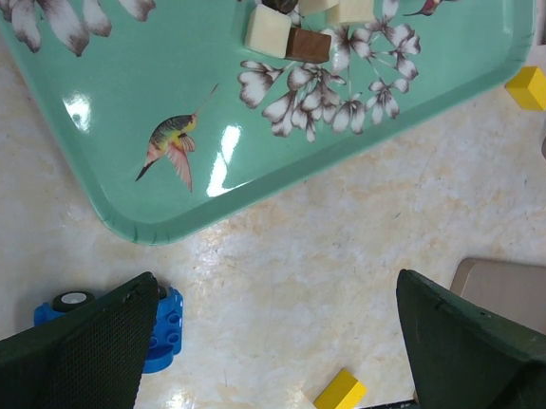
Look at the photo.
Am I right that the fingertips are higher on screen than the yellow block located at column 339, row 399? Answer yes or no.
Yes.

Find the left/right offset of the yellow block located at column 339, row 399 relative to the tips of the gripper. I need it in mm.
About 63 mm to the right, I think.

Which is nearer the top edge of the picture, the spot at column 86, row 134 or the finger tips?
The spot at column 86, row 134 is closer to the top edge than the finger tips.

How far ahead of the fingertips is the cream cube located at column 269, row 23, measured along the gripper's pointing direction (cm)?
Estimated 19 cm.

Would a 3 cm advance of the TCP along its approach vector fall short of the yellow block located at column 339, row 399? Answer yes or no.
yes

